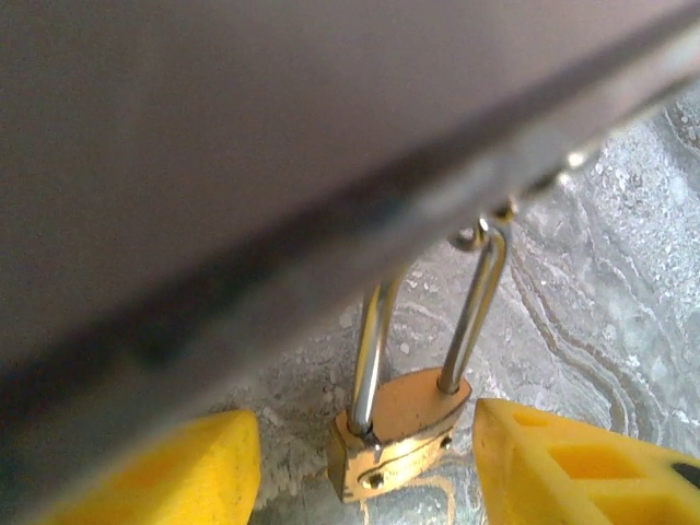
Relative to the gripper's current aim, how far over and up or down is the padlock?
Jog 0.8 centimetres right and 0.0 centimetres down.
Camera distance of the padlock?
Somewhere near 9.2 centimetres.
